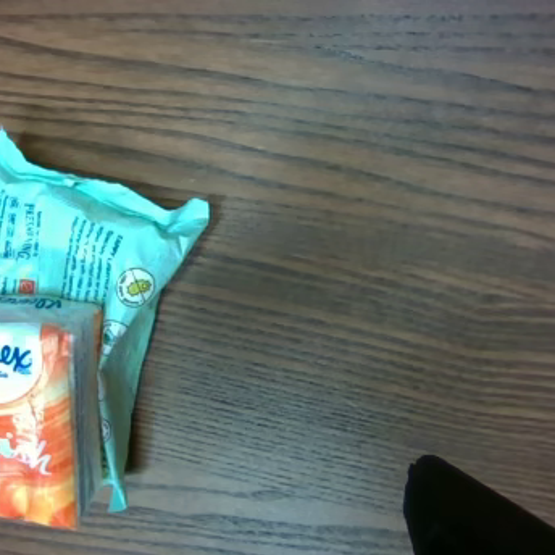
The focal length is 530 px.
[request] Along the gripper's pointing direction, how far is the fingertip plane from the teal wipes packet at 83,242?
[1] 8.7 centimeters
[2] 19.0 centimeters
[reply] [1] 8.7 centimeters
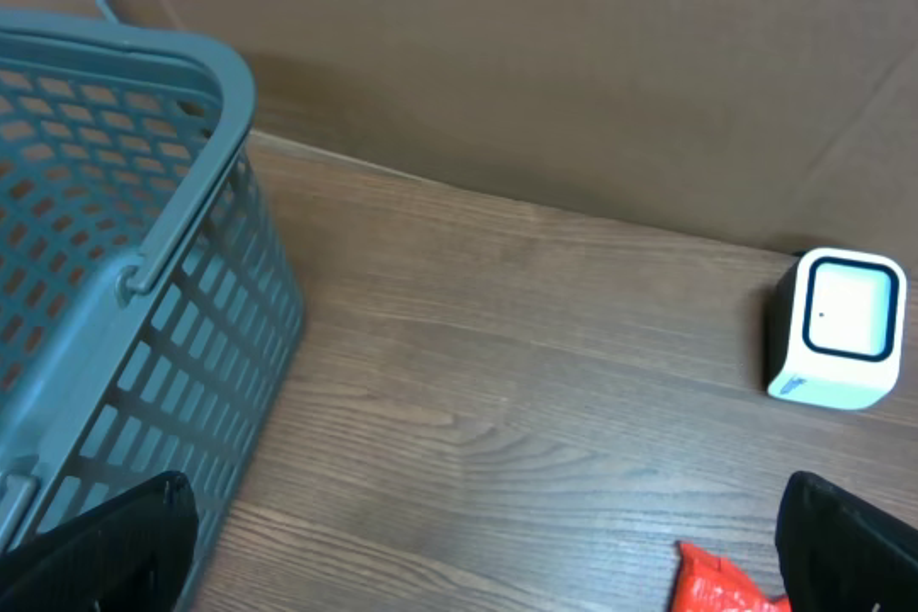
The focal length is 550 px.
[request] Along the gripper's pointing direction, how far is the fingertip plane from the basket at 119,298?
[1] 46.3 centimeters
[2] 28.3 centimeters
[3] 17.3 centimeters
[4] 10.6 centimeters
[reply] [3] 17.3 centimeters
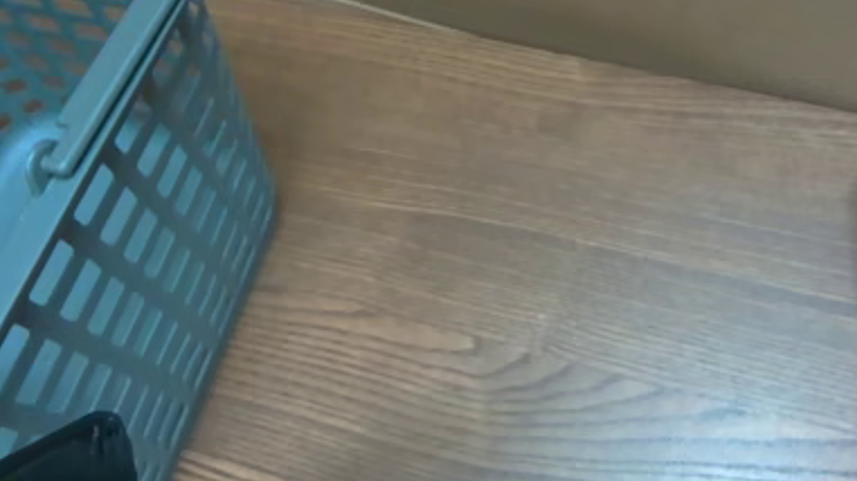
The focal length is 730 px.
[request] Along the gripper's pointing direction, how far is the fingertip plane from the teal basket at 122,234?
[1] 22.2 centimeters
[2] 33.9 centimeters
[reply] [1] 22.2 centimeters
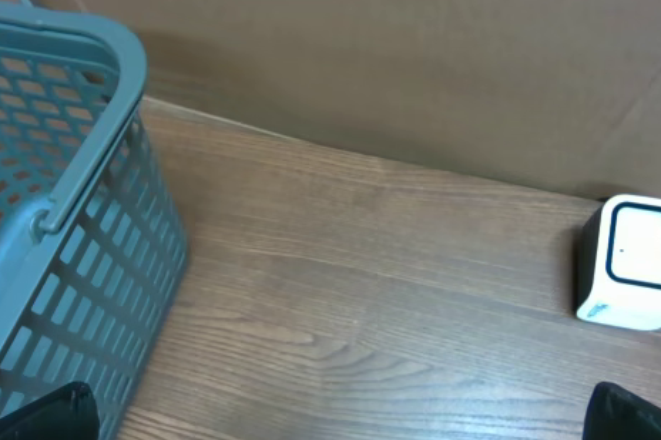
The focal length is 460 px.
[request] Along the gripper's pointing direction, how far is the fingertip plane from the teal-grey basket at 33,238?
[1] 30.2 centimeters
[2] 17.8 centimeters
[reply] [2] 17.8 centimeters
